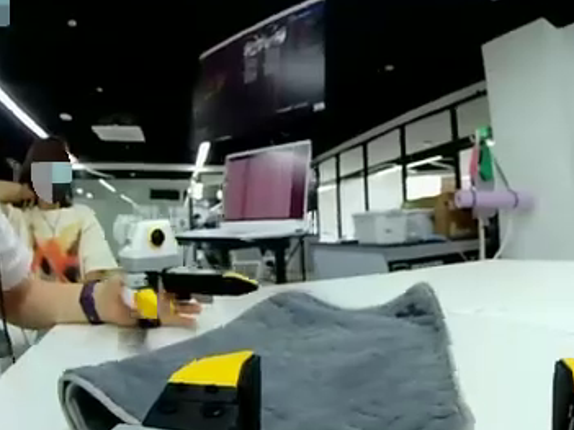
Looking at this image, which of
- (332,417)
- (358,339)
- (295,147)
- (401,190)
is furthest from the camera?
(401,190)

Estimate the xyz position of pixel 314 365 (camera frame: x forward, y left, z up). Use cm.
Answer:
(25.8, -1.6, -11.9)

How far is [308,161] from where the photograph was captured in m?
0.965

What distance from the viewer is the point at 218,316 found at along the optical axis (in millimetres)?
540

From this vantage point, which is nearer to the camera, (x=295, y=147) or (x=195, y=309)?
(x=195, y=309)

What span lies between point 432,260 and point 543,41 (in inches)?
83.46

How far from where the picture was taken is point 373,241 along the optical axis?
8.377 ft

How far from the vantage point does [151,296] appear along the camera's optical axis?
0.338m

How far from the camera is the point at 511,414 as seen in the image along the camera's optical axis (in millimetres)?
162

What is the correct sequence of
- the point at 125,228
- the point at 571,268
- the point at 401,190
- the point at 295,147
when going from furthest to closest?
the point at 401,190 → the point at 295,147 → the point at 571,268 → the point at 125,228

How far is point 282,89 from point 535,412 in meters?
0.917

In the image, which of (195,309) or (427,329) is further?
(195,309)

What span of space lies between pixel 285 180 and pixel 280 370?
0.781 m

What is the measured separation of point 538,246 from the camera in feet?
7.028

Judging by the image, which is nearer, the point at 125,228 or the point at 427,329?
the point at 427,329

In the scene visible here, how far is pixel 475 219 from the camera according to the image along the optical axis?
2719 millimetres

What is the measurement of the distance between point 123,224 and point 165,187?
6055 mm

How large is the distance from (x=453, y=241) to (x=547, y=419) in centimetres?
261.6

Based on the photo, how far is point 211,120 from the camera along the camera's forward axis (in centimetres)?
112.2

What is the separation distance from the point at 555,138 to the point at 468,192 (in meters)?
0.899

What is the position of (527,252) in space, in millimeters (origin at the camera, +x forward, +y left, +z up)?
(2214, -1844, -317)

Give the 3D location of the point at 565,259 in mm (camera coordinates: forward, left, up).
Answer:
(1969, -2047, -364)

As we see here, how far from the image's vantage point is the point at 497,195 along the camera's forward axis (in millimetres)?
2147
